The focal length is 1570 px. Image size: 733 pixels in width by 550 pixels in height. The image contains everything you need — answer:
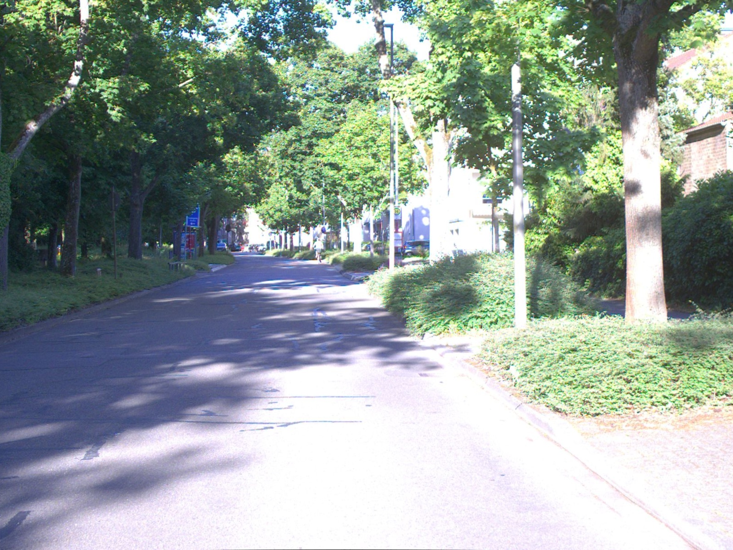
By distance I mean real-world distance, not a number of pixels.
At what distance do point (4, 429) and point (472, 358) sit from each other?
25.4 ft

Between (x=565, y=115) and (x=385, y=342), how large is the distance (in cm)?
794

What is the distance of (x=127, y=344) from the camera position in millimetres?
23549

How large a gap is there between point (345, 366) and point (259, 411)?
5028mm

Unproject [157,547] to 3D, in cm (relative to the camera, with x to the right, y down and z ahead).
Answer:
(-108, 140, 812)

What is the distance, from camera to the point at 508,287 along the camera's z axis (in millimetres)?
25457

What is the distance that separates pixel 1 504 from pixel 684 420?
5786 mm

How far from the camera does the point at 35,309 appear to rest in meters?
29.7

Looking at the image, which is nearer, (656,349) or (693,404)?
(693,404)

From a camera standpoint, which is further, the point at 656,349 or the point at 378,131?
the point at 378,131

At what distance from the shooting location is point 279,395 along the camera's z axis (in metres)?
16.1

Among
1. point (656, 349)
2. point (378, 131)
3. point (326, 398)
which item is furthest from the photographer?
point (378, 131)

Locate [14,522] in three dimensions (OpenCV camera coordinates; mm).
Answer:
(-2014, 1409, 8964)

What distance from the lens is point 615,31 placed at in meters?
17.0

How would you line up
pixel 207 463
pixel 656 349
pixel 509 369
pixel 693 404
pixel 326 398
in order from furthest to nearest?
1. pixel 509 369
2. pixel 326 398
3. pixel 656 349
4. pixel 693 404
5. pixel 207 463

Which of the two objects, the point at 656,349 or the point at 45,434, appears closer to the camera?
the point at 45,434

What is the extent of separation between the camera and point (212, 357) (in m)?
20.3

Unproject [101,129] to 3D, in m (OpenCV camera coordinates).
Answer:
(-7.53, -4.11, 44.38)

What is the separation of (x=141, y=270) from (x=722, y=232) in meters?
23.3

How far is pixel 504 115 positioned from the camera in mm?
28531

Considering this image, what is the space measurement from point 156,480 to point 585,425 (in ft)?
12.7

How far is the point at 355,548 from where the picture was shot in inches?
320

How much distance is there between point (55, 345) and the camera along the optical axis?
23.9 m
